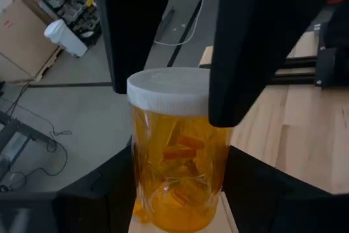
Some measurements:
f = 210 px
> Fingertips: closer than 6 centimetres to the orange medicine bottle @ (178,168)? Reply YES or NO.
YES
